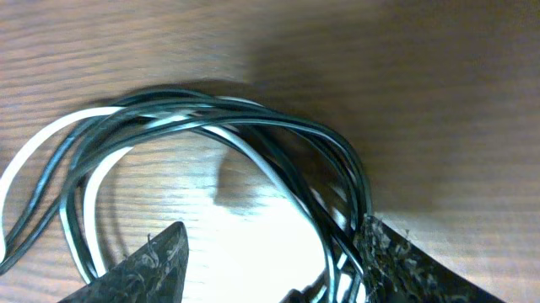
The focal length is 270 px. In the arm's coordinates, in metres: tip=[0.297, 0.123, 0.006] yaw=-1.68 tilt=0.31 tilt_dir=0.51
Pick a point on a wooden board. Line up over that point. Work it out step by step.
Wooden board: at (413, 72)
Where the gripper would land: (276, 225)
Gap right in the picture ≈ 0.048 m
Gap up in the picture ≈ 0.061 m
Picture right, in the arm's axes = (cos(yaw), sin(yaw)) = (cos(-1.68), sin(-1.68)) = (-0.109, -0.994)
Picture up, in the arm's axes = (-sin(yaw), cos(yaw)) = (0.994, -0.109)
Move = gap right · picture right + gap up · picture up = 0.048 · (-0.109, -0.994) + 0.061 · (0.994, -0.109) = (0.055, -0.054) m
Target = tip + move = (0.297, 0.123) + (0.055, -0.054) = (0.352, 0.069) m
Length of the move = √(0.055² + (-0.054)²) = 0.077 m
Lined up already (within 0.02 m)? 0.077 ≥ 0.02, so no
